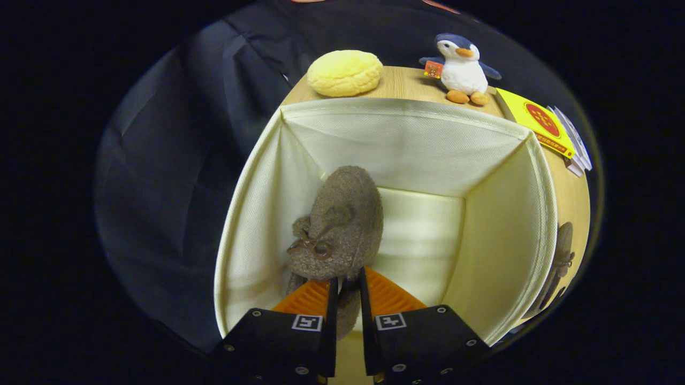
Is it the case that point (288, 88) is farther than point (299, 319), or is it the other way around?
point (288, 88)

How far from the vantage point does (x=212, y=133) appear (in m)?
0.480

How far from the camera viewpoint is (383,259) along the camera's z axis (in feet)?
0.721

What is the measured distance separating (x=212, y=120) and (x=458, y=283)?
0.863 metres

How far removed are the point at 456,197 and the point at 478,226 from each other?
6.7 centimetres

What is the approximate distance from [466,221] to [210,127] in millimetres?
814

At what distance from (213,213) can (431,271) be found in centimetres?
72.7

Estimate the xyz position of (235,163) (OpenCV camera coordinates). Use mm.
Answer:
(-478, -176, 620)

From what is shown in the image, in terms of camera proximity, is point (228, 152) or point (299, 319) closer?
point (299, 319)

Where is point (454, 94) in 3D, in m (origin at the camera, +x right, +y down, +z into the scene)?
(0.233, -0.263, 0.263)

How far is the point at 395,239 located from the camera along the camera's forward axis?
0.734 feet

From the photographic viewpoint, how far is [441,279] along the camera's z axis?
193 millimetres

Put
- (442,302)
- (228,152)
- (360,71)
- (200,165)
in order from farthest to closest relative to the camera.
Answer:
(228,152) > (200,165) > (360,71) > (442,302)

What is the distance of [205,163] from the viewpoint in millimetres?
486

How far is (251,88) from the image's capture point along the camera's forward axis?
1.600ft

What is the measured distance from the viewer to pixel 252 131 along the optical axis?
0.623 metres

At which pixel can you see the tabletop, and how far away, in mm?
[401,83], 329 mm

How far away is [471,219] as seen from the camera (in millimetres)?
186

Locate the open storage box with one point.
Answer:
(406, 141)
